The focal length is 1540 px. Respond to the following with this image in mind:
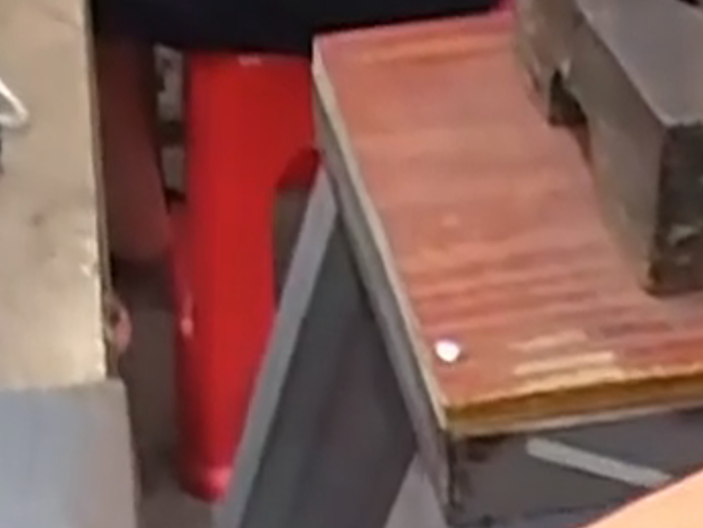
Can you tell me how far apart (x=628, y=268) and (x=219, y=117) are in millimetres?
849

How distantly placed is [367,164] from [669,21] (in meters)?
0.146

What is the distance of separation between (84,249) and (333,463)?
382 millimetres

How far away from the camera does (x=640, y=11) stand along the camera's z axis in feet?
2.123

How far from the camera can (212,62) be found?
4.443 ft

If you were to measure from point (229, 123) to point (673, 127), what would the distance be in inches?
35.26

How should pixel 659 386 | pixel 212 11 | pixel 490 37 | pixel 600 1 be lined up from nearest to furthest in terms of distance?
pixel 659 386, pixel 600 1, pixel 490 37, pixel 212 11

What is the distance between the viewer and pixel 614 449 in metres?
0.595

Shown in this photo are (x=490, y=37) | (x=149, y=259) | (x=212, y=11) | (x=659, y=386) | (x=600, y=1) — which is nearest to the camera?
(x=659, y=386)

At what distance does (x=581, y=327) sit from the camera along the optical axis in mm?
602

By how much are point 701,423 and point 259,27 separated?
0.772 metres

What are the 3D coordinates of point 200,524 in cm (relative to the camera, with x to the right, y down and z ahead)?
(-13.6, 23.5, 138.8)

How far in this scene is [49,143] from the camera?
65.9cm

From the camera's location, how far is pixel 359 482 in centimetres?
94.9

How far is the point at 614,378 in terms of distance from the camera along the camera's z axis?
0.579 meters

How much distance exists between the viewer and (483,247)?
649mm

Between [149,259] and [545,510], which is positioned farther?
[149,259]

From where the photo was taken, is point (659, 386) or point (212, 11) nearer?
point (659, 386)

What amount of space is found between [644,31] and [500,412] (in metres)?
0.172

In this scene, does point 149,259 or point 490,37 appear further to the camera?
point 149,259

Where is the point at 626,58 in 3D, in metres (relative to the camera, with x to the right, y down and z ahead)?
(0.109, -0.082, 0.617)

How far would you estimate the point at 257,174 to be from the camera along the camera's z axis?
1.492 metres

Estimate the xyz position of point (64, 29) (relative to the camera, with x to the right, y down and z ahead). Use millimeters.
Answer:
(-140, -114, 740)
